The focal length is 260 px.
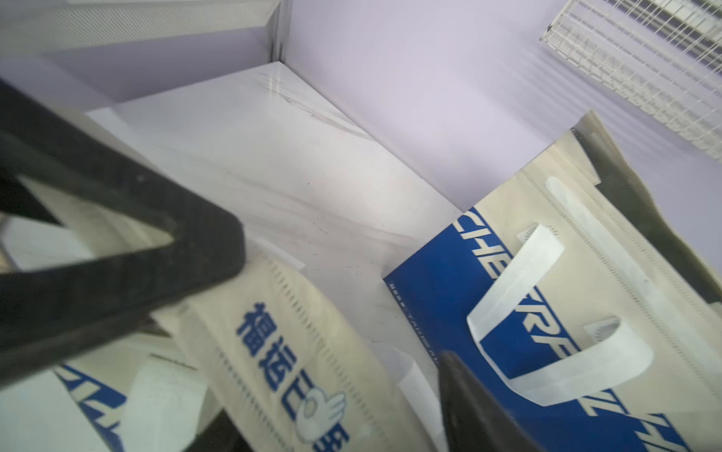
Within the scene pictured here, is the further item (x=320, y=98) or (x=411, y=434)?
(x=320, y=98)

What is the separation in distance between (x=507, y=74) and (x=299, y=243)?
42.5 centimetres

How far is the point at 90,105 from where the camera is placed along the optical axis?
0.41 metres

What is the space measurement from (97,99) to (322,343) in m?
0.59

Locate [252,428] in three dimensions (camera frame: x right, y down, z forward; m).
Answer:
(-0.023, 0.040, 0.055)

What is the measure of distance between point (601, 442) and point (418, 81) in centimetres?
53.8

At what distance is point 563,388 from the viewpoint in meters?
0.22

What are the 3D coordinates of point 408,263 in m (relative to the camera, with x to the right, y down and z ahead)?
(0.064, 0.046, 0.350)

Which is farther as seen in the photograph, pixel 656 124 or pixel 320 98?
pixel 320 98

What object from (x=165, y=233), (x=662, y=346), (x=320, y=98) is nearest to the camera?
(x=165, y=233)

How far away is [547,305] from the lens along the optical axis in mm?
236

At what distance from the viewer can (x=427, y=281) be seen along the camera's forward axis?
33.1 cm

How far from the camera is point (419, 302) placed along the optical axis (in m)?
0.35

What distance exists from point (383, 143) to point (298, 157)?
0.23m

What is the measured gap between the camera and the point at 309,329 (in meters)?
0.07

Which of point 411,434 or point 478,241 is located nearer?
point 411,434

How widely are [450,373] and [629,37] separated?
0.49 metres

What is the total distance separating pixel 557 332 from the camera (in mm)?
233

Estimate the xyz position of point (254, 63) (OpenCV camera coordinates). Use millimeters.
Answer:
(-256, -363, 610)

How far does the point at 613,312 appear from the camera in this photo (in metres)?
0.20

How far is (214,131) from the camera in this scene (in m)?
0.45

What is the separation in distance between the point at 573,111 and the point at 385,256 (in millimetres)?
365

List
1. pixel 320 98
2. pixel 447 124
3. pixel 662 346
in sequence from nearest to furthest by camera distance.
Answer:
pixel 662 346
pixel 447 124
pixel 320 98
